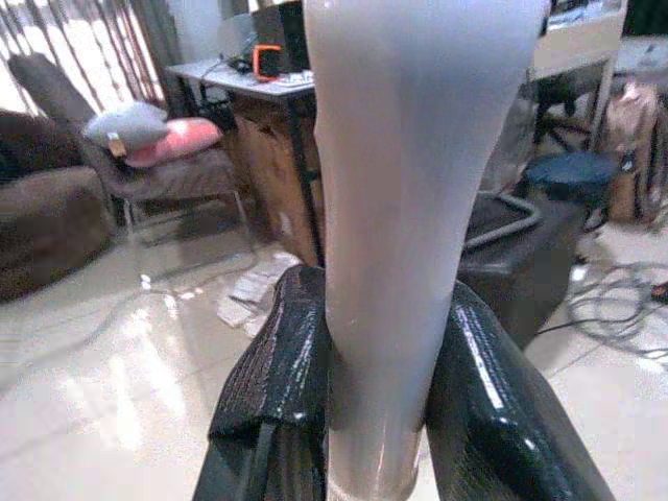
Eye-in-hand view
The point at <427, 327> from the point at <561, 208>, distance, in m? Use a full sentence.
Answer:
From the point at <427, 327> to the point at <561, 208> it is 1.082 m.
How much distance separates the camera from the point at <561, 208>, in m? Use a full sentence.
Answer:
The point at <561, 208> lies at roughly 1.008 m from the camera.
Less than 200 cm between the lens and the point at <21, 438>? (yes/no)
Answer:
yes
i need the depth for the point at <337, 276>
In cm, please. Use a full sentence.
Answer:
From the lens, the point at <337, 276> is about 6.4 cm away.
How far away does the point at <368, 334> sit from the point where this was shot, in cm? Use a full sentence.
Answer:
The estimated depth of the point at <368, 334> from the camera is 6.6 cm.
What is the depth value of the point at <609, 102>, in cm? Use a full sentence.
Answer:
The depth of the point at <609, 102> is 133.1 cm.
